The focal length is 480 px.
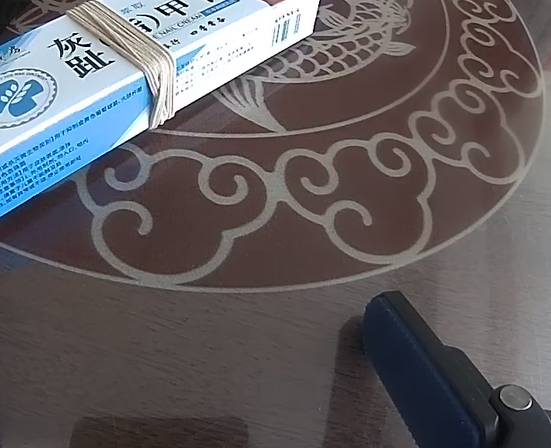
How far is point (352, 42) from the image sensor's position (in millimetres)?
183

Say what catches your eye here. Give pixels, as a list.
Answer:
- dark glass-topped round table [422,168]
- rubber band [144,52]

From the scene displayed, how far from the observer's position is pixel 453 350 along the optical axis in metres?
0.095

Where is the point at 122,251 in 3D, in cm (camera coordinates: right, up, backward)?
(-4.0, -0.8, -12.2)

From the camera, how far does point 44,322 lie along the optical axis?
4.26 inches

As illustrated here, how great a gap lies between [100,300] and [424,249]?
0.095 metres

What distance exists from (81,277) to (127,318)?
0.017m

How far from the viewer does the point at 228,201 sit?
136 mm

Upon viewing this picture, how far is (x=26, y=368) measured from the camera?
102 mm

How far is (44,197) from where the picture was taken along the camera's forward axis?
0.124 m

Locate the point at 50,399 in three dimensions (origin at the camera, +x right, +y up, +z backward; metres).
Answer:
(-0.051, -0.044, -0.100)

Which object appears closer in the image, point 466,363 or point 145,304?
point 466,363

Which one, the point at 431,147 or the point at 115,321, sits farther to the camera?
the point at 431,147

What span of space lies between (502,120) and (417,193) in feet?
0.211

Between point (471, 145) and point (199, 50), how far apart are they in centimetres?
10.6

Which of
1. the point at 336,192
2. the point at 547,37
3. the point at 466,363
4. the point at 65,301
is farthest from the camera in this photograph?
the point at 547,37

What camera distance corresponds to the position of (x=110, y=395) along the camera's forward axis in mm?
104

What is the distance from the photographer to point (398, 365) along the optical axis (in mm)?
103
